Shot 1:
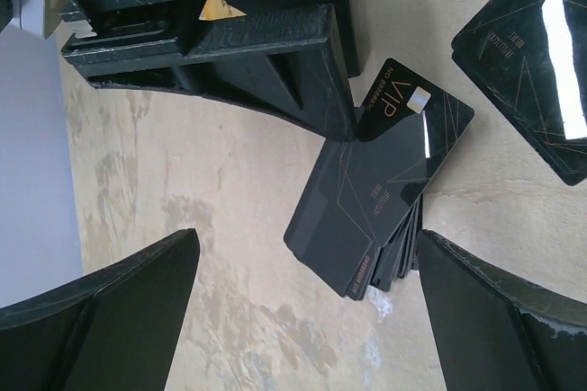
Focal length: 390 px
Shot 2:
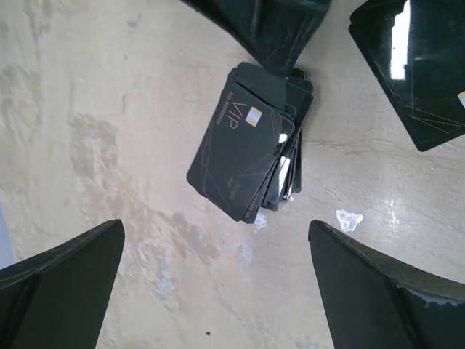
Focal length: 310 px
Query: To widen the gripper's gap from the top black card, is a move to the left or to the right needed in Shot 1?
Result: left
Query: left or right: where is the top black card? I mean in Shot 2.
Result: right
